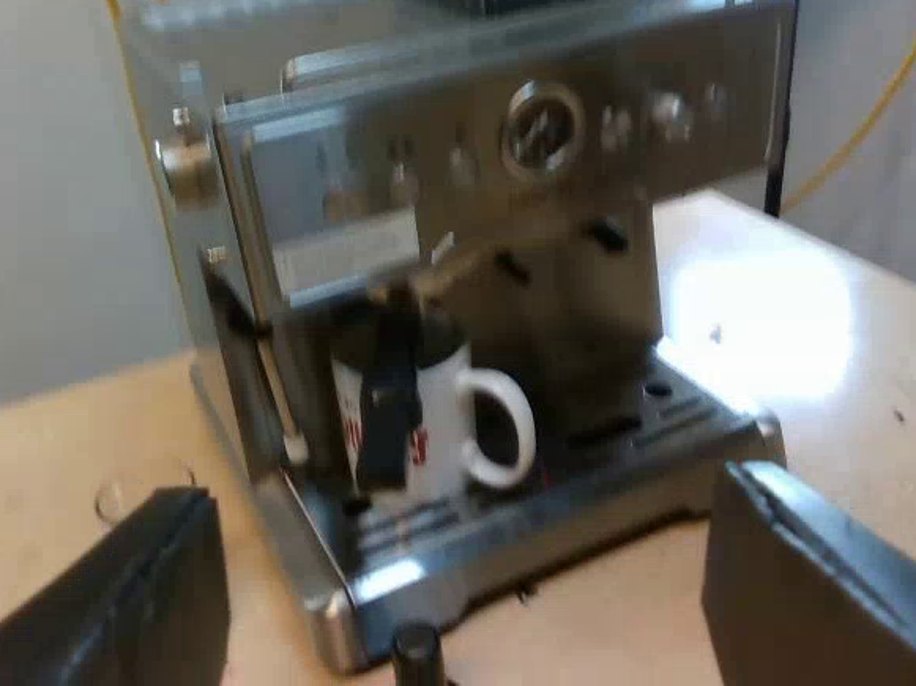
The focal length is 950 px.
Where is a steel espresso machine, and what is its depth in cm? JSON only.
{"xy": [484, 182], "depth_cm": 45.1}
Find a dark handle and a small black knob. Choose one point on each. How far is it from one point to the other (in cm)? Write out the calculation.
Dark handle: at (385, 402), depth ≈ 41.9 cm
Small black knob: at (417, 652), depth ≈ 45.7 cm
Difference across the image ≈ 12.2 cm
Depth difference = 45.7 − 41.9 = 3.8 cm
Total distance = √(difference across the image² + depth difference²) = √(12.2² + 3.8²) = 12.8 cm
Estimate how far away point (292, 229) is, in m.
0.416
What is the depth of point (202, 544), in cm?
11.0
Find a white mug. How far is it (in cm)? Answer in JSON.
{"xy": [437, 418], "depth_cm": 53.4}
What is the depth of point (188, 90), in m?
0.422
